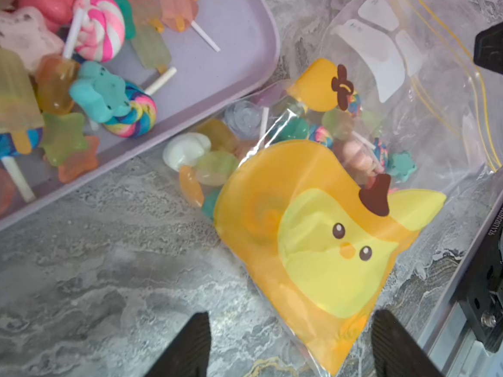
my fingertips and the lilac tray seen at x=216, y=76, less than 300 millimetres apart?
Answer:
Yes
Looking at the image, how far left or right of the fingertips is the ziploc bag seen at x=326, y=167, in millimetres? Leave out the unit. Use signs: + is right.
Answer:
18
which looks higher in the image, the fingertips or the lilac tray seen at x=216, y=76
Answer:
The lilac tray seen at x=216, y=76
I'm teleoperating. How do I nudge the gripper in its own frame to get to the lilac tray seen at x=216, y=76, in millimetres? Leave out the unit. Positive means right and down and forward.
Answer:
[-45, -51, 112]
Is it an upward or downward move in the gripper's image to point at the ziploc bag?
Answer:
up
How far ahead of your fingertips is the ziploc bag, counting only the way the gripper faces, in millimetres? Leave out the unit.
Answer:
73
